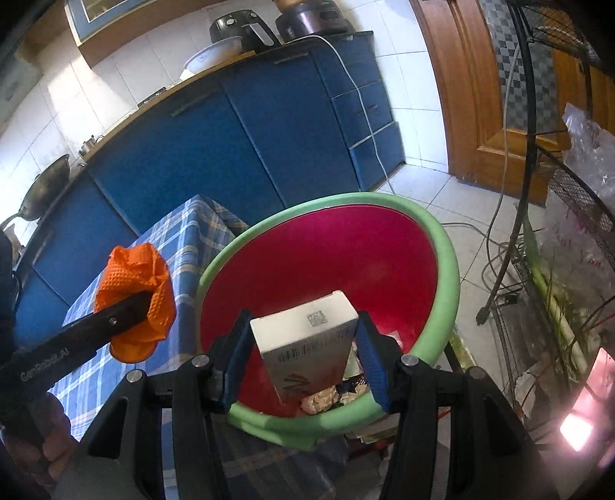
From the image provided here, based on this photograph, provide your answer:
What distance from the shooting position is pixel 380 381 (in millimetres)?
73

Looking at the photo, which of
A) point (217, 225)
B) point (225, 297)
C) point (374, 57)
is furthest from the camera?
point (374, 57)

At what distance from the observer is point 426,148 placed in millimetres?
1043

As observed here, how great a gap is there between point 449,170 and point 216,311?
3.952 ft

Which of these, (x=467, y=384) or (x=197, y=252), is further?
(x=197, y=252)

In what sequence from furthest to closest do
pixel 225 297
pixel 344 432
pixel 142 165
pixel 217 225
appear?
pixel 142 165, pixel 217 225, pixel 225 297, pixel 344 432

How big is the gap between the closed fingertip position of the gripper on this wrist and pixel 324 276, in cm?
20.3

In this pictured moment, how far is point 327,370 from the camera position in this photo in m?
0.13

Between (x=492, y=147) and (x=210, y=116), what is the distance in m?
1.08

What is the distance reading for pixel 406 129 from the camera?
1043mm

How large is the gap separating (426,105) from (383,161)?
388 millimetres

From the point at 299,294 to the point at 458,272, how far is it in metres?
0.24

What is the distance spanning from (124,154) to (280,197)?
22.37 inches

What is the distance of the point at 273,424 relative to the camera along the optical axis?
0.12 metres

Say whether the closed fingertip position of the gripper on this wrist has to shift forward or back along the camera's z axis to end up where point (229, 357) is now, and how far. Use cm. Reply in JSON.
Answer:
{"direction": "back", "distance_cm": 4.8}

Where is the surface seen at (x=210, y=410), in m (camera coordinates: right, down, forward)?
(-0.032, 0.052, 0.062)

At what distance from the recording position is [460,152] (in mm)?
830

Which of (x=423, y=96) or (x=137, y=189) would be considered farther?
(x=423, y=96)

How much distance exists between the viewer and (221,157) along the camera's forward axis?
2.170 feet

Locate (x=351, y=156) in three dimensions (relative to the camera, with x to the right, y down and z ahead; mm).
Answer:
(209, -436, 974)

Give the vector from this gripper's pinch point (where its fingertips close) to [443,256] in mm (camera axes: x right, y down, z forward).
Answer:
(90, -35, 7)

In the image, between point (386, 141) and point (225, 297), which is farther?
point (386, 141)

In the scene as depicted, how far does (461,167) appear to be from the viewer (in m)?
0.88

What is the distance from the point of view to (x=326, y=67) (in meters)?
0.71

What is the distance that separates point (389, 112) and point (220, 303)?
3.989 ft

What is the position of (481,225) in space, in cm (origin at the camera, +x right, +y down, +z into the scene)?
(70.5, -11.3, 74.5)

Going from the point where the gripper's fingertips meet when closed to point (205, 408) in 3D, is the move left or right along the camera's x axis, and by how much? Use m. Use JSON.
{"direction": "left", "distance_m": 0.032}
